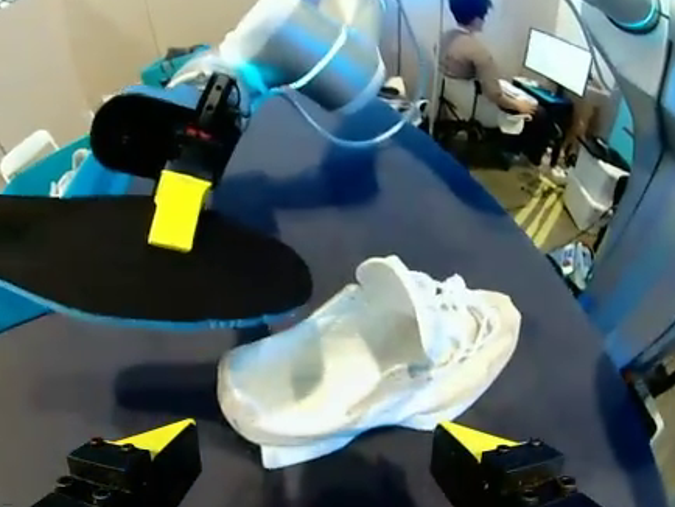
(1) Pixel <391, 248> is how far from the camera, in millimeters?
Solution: The depth is 431 mm.
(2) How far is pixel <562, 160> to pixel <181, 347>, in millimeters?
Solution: approx 2714 mm
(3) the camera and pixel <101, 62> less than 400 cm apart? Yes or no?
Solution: yes
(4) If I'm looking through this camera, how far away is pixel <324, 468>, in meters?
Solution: Its depth is about 0.243 m.
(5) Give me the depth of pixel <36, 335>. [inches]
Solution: About 13.3 in from the camera.
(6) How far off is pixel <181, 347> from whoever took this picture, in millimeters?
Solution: I'd estimate 331 mm.
